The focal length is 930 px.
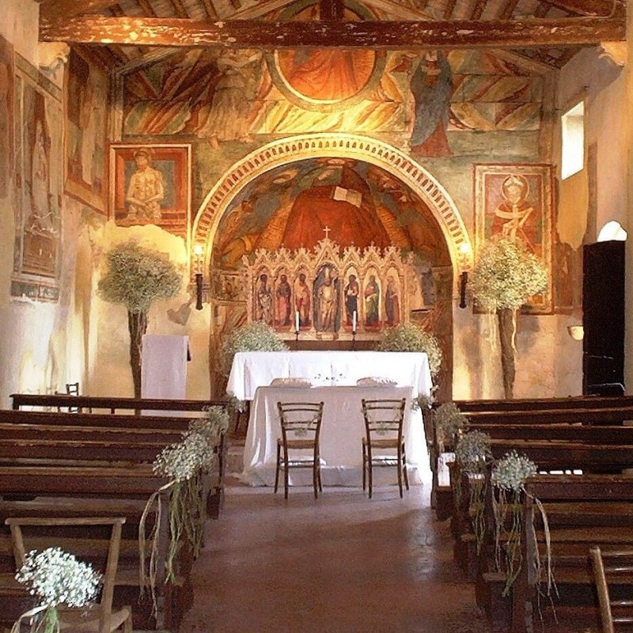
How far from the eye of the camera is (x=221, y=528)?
26.2 ft

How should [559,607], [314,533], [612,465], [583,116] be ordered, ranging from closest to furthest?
1. [559,607]
2. [612,465]
3. [314,533]
4. [583,116]

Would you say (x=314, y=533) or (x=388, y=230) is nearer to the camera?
(x=314, y=533)

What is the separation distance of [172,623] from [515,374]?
33.1 feet

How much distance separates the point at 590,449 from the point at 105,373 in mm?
9908

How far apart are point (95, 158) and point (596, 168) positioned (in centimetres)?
724

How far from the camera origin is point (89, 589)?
337cm

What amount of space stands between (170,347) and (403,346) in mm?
3344

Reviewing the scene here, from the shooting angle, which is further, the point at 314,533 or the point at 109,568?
the point at 314,533

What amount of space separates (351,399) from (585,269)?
12.1ft

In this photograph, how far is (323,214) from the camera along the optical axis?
16.8 m

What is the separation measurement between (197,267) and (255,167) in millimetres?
1806

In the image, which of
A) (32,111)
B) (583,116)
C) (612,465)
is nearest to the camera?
(612,465)

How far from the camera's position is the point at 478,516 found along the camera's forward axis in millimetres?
6016

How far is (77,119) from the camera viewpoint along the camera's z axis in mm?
13117

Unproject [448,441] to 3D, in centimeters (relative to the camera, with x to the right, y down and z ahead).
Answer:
(101, 96, 717)

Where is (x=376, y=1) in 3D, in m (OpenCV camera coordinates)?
(0.91, -4.79, 14.16)

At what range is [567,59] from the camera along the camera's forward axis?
13883mm

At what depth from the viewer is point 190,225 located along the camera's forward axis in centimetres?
1459

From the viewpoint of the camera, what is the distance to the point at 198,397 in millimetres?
14523

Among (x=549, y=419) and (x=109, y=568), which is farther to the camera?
(x=549, y=419)

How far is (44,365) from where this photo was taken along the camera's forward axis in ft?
37.7

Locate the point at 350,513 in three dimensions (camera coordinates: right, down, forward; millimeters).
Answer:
(311, 1817, 8609)
